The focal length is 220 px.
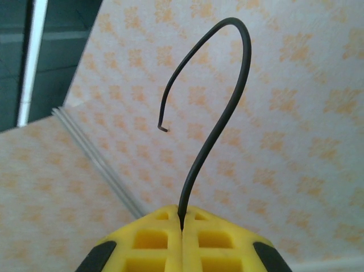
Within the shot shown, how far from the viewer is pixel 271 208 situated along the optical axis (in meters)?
0.54

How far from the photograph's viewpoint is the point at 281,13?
37.4 centimetres

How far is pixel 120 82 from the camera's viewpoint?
0.64 meters

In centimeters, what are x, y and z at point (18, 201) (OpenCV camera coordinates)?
(-48.8, 19.9, 65.0)

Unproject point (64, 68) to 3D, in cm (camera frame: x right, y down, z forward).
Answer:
(-153.4, -84.3, 281.2)

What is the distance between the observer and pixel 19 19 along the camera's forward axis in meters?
1.95

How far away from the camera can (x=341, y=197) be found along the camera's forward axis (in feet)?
1.44

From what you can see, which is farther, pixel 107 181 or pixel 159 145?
pixel 107 181

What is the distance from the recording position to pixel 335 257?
0.49 meters

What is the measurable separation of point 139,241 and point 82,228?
2.495 ft

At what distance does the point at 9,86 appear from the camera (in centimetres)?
229.2

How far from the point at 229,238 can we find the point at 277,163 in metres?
0.46

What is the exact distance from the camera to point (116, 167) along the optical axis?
822 mm

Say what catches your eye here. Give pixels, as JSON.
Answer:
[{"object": "black wire", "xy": [221, 124]}]

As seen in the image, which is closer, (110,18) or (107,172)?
(110,18)

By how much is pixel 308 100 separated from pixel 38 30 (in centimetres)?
214.9

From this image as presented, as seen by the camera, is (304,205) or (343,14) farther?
(304,205)

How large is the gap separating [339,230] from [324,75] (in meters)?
0.33
